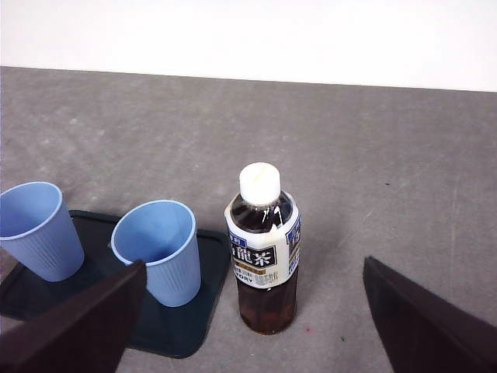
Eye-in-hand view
Getting the fingertips onto the tray located at x=172, y=332 requires moving 9.0 centimeters left, 21.3 centimeters down and 19.2 centimeters forward.
The approach-axis offset between the TCP and the bottle located at x=262, y=217 is 13.3 centimeters.
The off-center distance of the bottle located at x=262, y=217 from the gripper centerline is 0.6 centimeters right.
